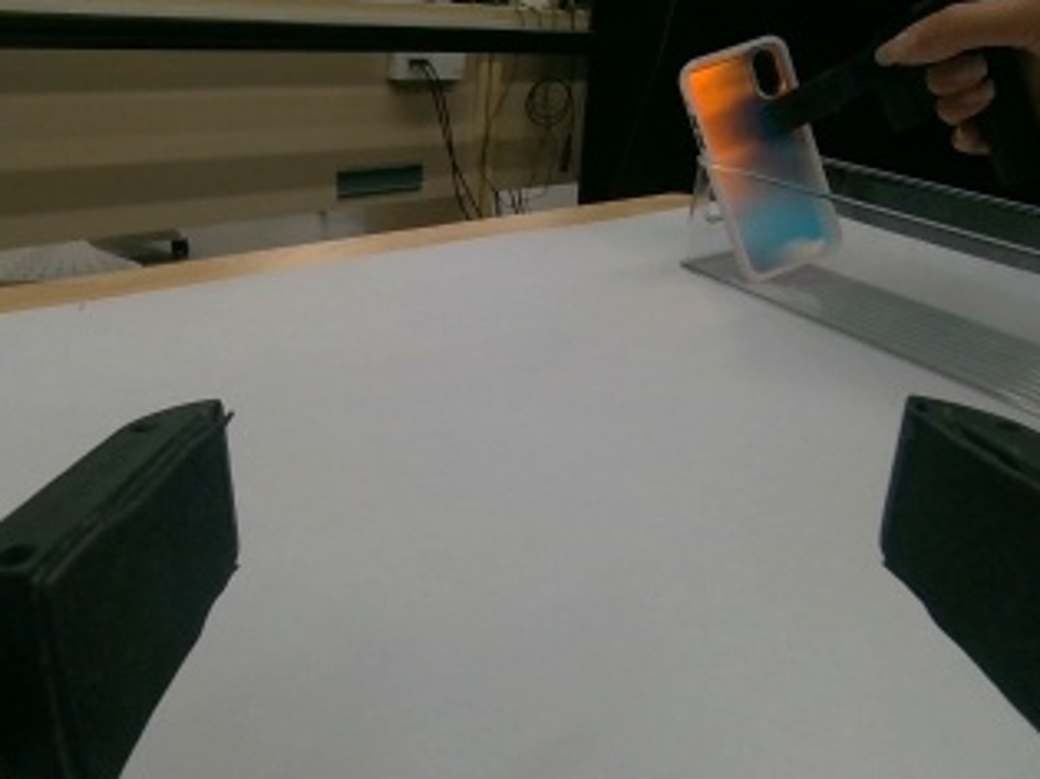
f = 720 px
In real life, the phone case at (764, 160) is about 14 centimetres long.
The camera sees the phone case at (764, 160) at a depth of 46 centimetres.
